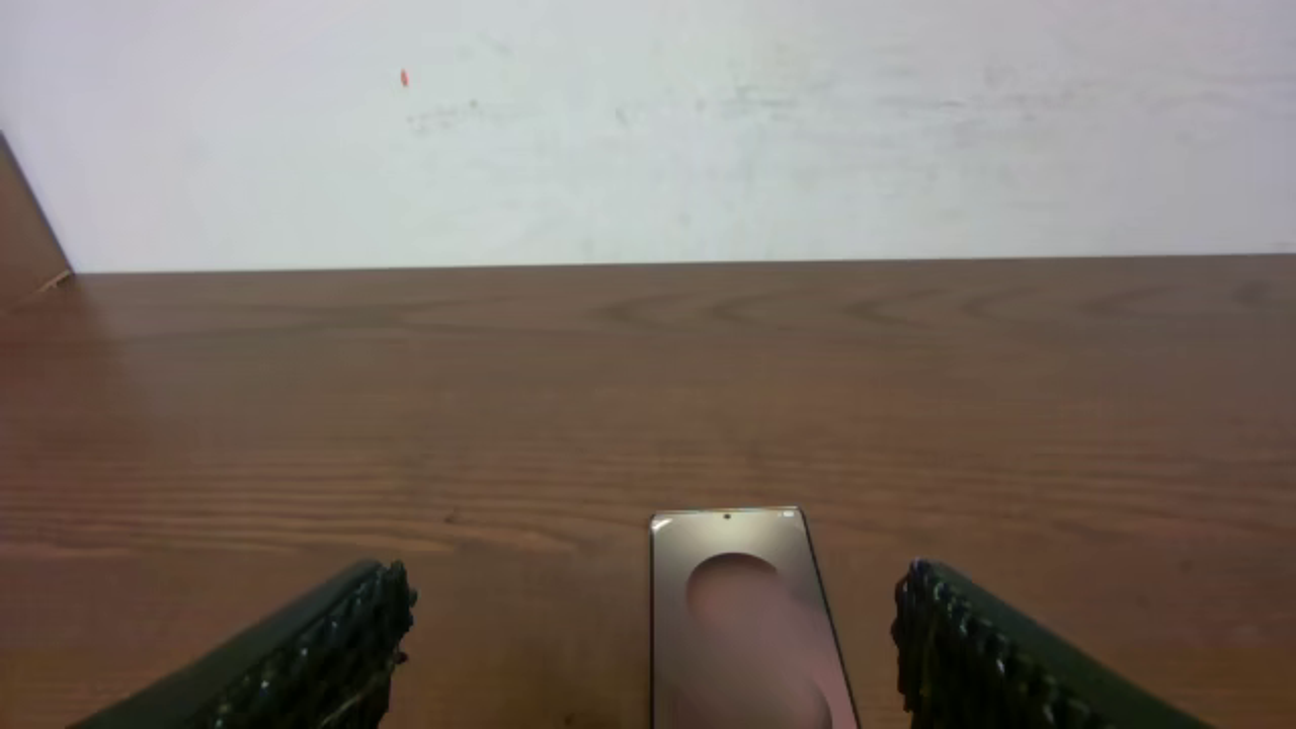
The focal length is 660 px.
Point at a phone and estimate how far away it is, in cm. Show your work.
Pixel: (750, 671)
Edge pixels: (653, 619), (829, 617)
Apparent size = √((829 - 653)² + (619 - 617)²) = 176 px
Physical size ≈ 7.8 cm
Depth = focal length × physical size / apparent size = 660 × 7.8 / 176 = 29.2 cm
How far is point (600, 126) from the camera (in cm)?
56.9
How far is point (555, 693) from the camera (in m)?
0.26
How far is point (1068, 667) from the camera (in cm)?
6.5
